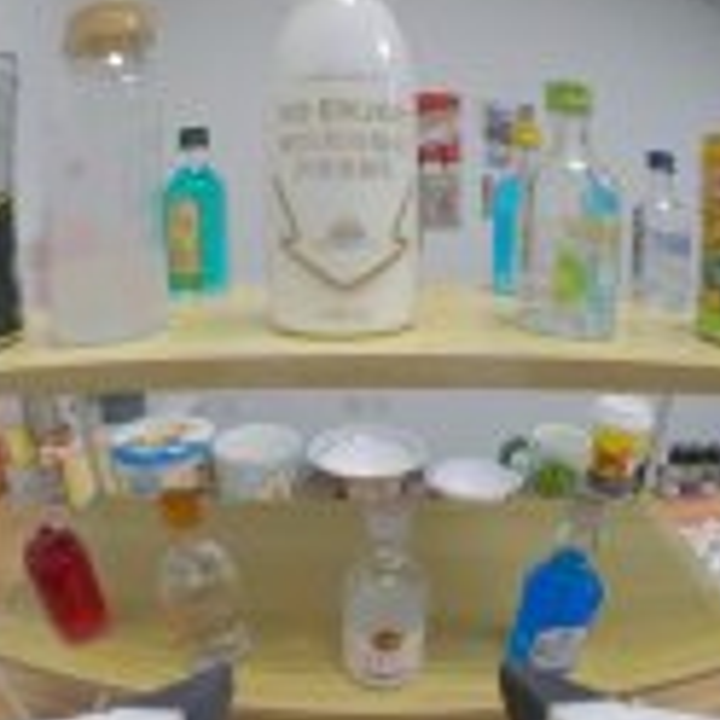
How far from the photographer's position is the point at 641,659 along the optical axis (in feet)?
0.682

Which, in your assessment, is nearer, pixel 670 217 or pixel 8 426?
pixel 670 217

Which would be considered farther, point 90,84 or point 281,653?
point 281,653

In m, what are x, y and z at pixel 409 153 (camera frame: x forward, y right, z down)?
(0.160, 0.016, -0.069)

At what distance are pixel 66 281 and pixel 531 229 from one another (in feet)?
0.553

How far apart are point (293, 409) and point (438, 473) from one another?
150.8 centimetres

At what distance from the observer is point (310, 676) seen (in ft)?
0.707

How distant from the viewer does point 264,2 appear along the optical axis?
1.667 m

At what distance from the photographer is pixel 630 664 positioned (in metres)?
0.206

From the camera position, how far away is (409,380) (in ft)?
0.493

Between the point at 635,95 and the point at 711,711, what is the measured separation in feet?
7.328

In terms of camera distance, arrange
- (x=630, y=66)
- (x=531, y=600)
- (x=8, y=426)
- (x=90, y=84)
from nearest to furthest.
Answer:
1. (x=90, y=84)
2. (x=531, y=600)
3. (x=8, y=426)
4. (x=630, y=66)

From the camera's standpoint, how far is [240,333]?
179 mm

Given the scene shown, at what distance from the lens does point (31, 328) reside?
22.6 centimetres

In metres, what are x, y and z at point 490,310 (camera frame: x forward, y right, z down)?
(0.223, 0.058, -0.023)

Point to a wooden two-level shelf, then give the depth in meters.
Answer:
[403, 351], 0.151 meters

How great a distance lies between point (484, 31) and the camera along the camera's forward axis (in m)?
1.682

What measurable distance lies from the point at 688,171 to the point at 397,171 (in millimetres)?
2326
